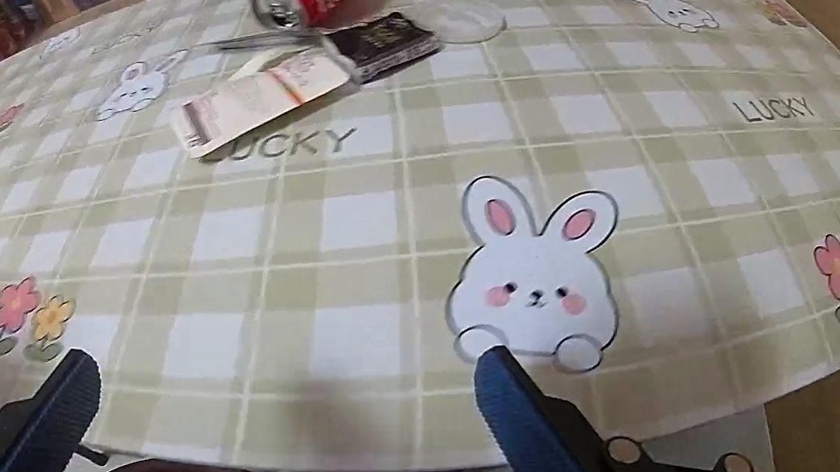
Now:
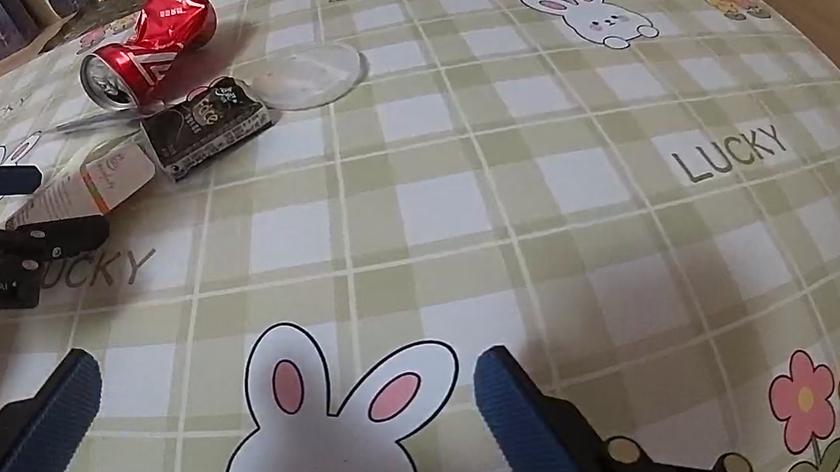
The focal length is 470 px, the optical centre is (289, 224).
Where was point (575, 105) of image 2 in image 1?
[663, 64]
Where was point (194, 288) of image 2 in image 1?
[402, 154]
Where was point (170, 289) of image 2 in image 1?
[379, 155]
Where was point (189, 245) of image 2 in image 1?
[388, 125]
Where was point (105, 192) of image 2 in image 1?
[299, 88]
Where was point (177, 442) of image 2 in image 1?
[411, 261]
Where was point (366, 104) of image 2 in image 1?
[512, 45]
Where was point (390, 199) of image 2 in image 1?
[547, 105]
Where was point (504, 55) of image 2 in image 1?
[608, 25]
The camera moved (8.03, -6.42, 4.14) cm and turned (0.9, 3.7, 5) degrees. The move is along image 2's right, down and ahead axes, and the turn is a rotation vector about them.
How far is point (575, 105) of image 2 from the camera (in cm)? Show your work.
Match in image 1: (663, 64)
Lens distortion: too large to triangulate
Depth by eye ≈ 20.1 cm
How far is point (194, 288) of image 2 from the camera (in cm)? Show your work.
Match in image 1: (402, 154)
Lens distortion: small
Corrected for the turn = (402, 154) rotated by (-0.9, -3.7, -5) degrees = (364, 154)
Shift in x = 364 - 194 = 170 px
Pixels from centre = 364 - 289 = 75 px
Depth = (focal length · move right - pixels from centre · move ahead) / shift = (470 · 8.03 - 75 · 4.14) / 170 = (3774.1 - 310.5) / 170 = 3463.6 / 170 = 20.4 cm
